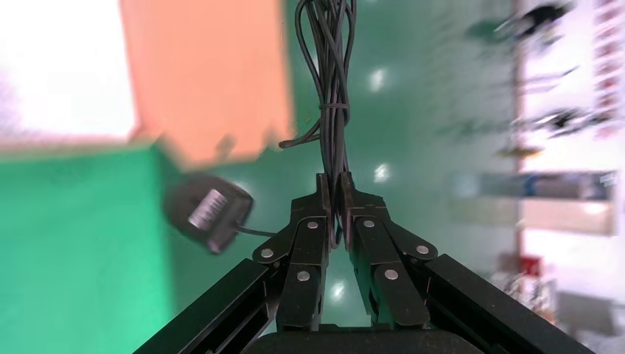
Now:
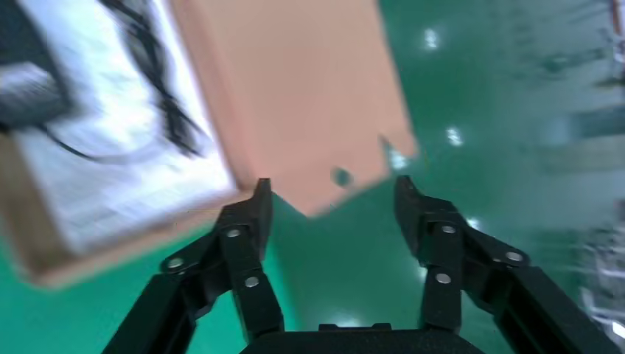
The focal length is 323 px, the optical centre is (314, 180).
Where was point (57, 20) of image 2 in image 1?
out of view
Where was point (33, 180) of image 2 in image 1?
out of view
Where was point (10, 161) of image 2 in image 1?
out of view
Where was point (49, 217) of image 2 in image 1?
out of view
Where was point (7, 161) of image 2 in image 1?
out of view
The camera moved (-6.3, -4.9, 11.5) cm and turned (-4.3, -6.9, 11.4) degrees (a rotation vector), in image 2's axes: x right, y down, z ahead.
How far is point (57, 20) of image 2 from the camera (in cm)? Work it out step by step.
In image 1: out of view, so can't triangulate
Estimated depth ≈ 25.1 cm
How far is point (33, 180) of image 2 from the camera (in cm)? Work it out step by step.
In image 1: out of view, so can't triangulate
Estimated depth ≈ 23.8 cm
